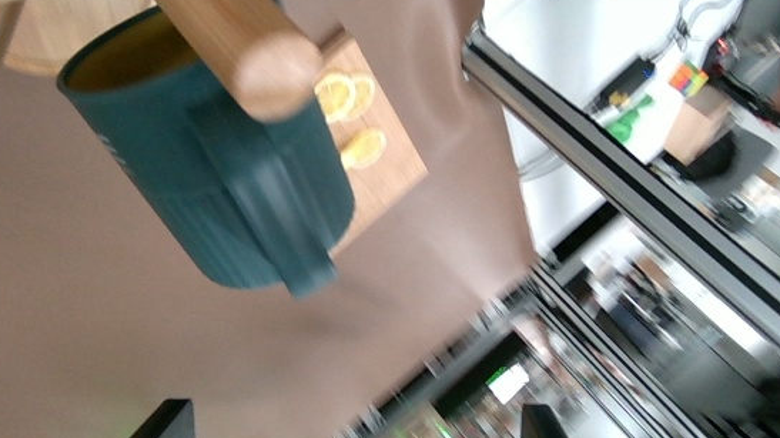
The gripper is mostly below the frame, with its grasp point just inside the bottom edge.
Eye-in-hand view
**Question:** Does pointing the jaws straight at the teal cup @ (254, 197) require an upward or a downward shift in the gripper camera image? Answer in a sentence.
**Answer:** In the camera picture, the vertical way to aim at the teal cup is up.

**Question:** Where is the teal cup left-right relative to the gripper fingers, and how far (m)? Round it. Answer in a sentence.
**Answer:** I need to move sideways to line up with the teal cup, and the move is 0.03 m to the left.

